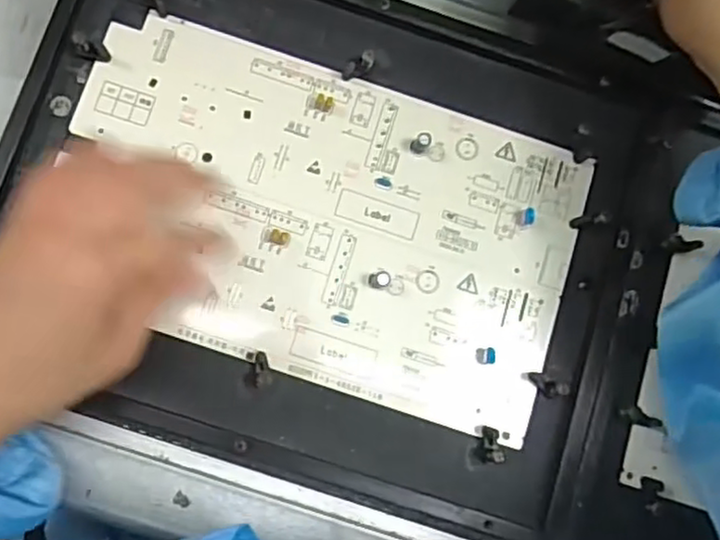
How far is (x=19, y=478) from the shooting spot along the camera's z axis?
290 mm

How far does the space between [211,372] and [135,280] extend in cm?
9.4

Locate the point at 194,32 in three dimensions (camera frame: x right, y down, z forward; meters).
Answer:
(-0.095, -0.136, 0.381)

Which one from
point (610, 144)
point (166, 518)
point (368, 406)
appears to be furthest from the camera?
point (610, 144)

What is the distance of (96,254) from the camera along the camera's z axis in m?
0.27

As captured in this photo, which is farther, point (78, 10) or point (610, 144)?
point (610, 144)

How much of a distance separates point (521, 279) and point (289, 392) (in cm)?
14.6

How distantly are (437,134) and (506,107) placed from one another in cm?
4.8

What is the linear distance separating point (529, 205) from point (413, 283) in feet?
0.27

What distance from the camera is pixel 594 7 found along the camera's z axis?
402mm

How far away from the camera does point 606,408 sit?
0.39m

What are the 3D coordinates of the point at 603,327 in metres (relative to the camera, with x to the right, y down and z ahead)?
(0.134, 0.032, 0.391)

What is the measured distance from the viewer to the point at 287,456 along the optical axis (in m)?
0.36

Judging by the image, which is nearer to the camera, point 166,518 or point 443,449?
point 166,518

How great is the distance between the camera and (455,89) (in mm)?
408

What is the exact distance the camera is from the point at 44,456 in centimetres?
30.3

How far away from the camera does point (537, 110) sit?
0.41 metres

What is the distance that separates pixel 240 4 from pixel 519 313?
9.42 inches

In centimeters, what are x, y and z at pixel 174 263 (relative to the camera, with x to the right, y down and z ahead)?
(-8.5, -0.3, 30.4)

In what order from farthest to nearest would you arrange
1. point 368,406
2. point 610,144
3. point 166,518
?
point 610,144
point 368,406
point 166,518

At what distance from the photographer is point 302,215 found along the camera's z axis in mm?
379

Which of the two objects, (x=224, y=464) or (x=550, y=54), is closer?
(x=224, y=464)

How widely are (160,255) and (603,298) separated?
24.7 cm
